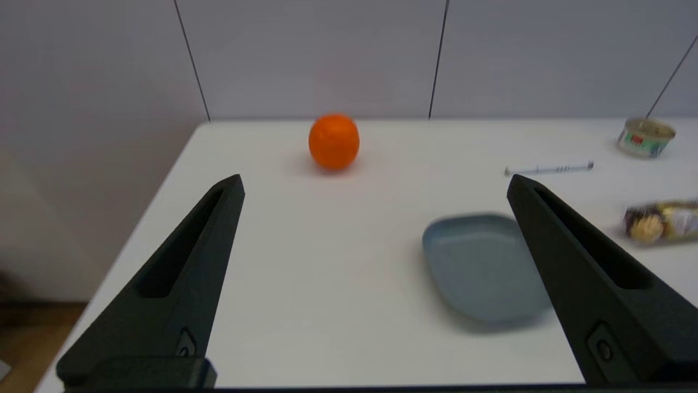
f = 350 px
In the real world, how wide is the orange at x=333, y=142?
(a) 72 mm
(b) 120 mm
(a) 72 mm
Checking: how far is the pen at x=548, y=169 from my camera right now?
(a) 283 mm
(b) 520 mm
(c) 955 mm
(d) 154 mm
(b) 520 mm
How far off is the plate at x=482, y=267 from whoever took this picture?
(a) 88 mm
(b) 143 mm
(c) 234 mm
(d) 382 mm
(d) 382 mm
